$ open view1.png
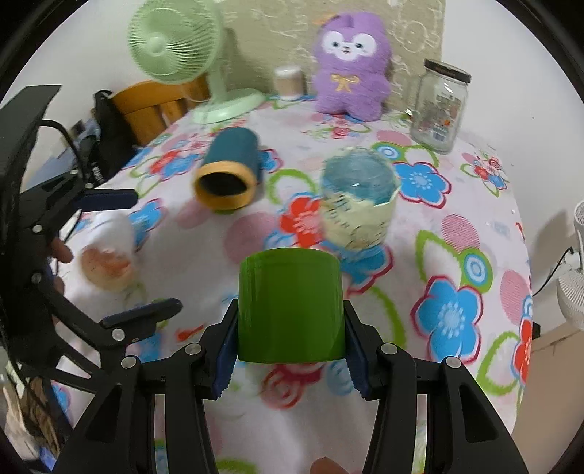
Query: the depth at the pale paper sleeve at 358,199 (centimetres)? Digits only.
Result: 14.3
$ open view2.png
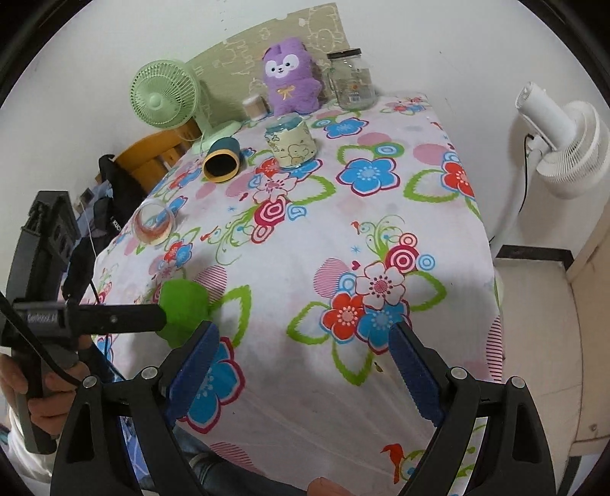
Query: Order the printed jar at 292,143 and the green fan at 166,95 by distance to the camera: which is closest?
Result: printed jar
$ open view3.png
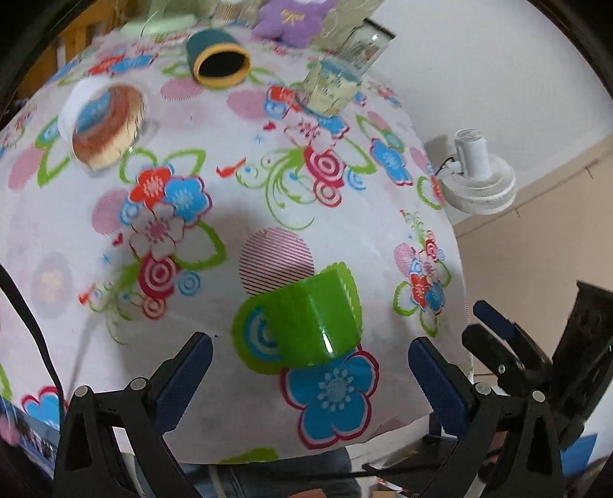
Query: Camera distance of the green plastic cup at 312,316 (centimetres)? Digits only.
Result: 13.0
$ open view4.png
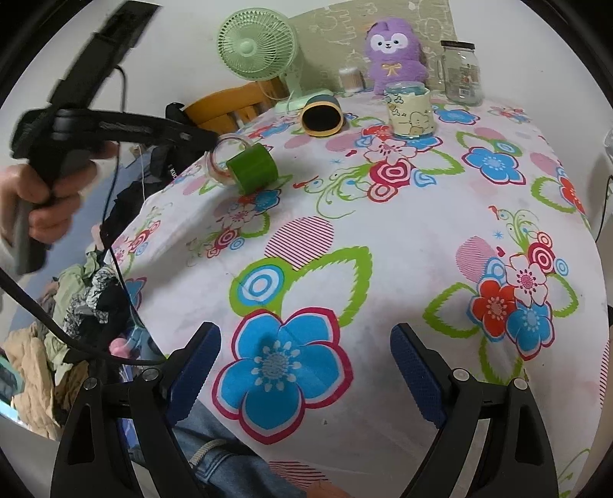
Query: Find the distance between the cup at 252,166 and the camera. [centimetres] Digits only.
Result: 24.5
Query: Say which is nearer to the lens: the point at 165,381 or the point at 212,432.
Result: point at 165,381
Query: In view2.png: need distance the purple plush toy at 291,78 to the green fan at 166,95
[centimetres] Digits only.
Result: 30.8
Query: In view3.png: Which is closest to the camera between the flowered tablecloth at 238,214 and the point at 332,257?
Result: flowered tablecloth at 238,214
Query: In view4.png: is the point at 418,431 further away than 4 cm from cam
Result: Yes
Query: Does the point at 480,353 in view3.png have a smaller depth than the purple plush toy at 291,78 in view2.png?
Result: Yes
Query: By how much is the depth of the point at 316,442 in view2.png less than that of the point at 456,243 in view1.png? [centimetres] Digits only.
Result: 6.2
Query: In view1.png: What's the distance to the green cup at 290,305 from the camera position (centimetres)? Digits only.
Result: 8.7
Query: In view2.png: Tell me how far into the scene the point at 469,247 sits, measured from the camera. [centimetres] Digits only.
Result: 17.0
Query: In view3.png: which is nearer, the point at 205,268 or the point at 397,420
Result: point at 205,268
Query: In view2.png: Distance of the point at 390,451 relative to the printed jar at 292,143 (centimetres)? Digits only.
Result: 34.7
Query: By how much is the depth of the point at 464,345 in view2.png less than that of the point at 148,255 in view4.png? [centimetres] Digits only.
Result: 14.7
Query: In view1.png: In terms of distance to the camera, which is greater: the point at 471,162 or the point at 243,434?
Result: point at 471,162
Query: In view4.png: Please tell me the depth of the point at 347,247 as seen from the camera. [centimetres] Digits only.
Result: 17.5
